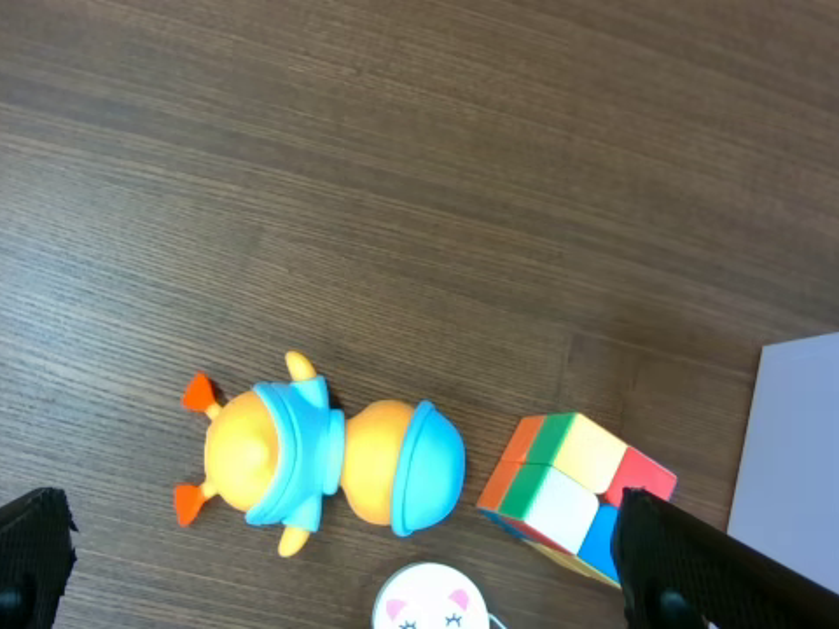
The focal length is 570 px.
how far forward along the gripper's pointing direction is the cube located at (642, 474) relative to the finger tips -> 10.3cm
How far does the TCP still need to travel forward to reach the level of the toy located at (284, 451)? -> 9.5cm
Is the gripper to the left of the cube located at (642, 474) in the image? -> Yep
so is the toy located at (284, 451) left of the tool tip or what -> Yep
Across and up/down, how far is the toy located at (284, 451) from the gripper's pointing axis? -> Left: 2.2cm, then down: 6.5cm
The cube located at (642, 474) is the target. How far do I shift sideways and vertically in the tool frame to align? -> Right: 11.9cm, then down: 8.3cm
